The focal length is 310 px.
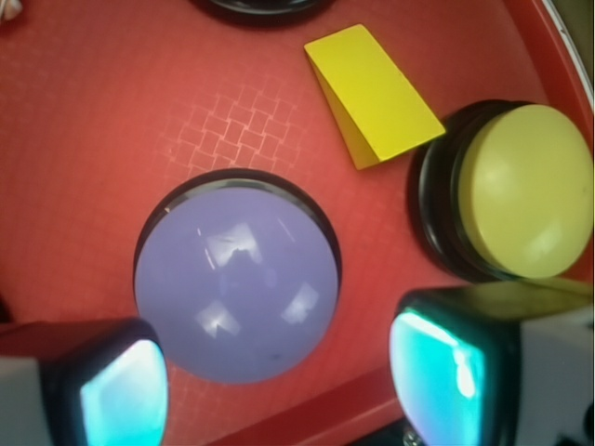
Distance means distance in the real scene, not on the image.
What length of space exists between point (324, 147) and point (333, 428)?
12.7 cm

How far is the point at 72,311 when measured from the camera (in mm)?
133

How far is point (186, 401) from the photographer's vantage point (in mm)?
141

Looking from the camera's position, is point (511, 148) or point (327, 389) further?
point (327, 389)

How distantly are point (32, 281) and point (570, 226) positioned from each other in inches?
9.10

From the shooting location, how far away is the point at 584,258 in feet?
0.48

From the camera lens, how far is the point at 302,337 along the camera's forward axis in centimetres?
11.0

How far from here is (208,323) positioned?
10.5 centimetres

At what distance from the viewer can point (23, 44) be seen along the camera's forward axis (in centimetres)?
12.4

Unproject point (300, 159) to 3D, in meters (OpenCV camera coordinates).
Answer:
(0.008, -0.031, 0.139)

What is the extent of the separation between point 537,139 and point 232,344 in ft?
0.46

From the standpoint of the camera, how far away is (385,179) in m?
0.14

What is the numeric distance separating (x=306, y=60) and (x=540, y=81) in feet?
0.43

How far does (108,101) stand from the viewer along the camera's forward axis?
12.9cm

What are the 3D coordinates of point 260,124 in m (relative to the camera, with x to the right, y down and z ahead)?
(-0.010, -0.046, 0.136)

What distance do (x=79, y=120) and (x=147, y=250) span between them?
73 millimetres

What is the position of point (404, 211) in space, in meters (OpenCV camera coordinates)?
(0.058, -0.008, 0.145)

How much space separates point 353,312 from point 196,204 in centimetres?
8.9

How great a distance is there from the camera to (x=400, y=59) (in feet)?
0.46
